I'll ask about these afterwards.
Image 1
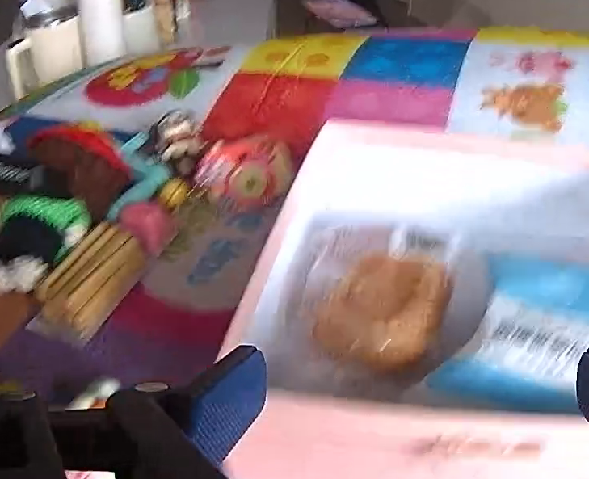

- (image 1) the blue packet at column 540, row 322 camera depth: 0.232 meters.
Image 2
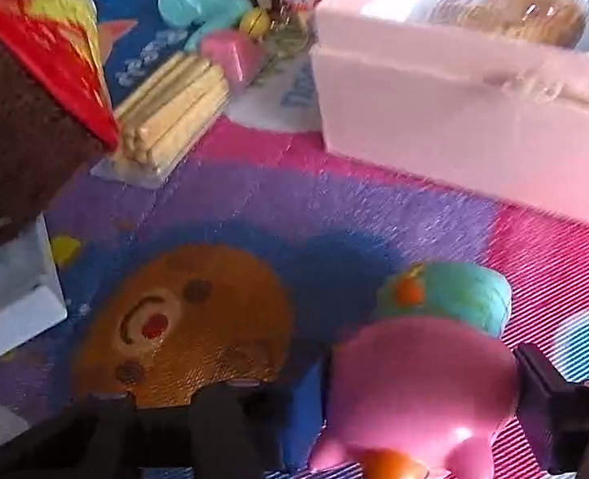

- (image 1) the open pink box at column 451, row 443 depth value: 0.183 meters.
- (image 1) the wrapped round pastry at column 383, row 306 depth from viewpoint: 0.271 meters.
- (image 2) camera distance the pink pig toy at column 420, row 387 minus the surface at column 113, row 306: -0.108 meters.
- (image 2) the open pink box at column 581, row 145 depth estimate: 0.176 meters.
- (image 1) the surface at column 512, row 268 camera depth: 0.262 meters.
